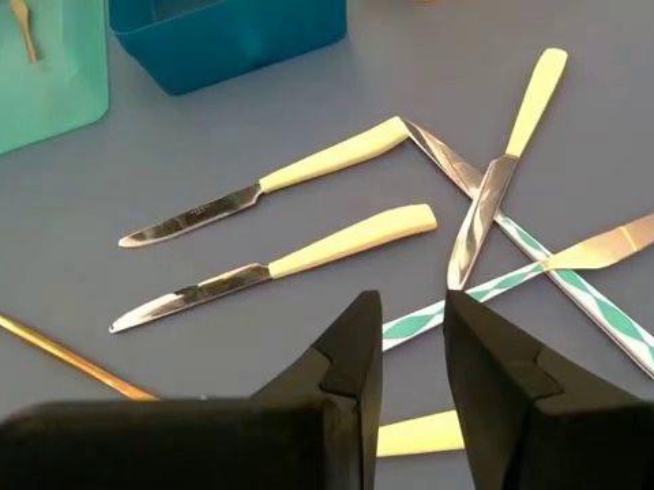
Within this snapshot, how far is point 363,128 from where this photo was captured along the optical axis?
0.334 m

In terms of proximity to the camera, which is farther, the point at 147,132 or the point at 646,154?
the point at 147,132

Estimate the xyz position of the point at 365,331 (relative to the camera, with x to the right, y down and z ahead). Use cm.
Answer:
(0.7, 1.6, 8.2)

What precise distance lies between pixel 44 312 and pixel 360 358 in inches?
12.19

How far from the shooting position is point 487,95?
32.5cm

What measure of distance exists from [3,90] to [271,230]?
0.232m

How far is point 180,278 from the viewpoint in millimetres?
303

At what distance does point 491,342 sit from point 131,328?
26.7 centimetres

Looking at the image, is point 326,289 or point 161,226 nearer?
point 326,289

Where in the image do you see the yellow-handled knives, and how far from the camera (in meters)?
(329, 245), 0.282 meters

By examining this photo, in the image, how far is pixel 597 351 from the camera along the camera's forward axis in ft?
0.735

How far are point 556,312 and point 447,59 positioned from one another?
0.222 m

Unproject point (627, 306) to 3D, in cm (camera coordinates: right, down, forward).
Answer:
(16.7, 3.5, 23.1)

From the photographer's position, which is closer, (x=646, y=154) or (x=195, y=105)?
(x=646, y=154)

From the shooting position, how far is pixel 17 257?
341 millimetres

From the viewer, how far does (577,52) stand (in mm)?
328

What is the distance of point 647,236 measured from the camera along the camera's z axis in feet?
0.793

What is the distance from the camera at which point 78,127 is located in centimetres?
39.7
